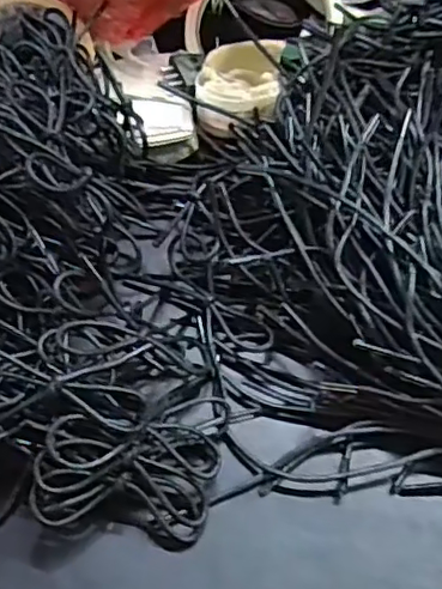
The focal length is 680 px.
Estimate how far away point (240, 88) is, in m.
0.359
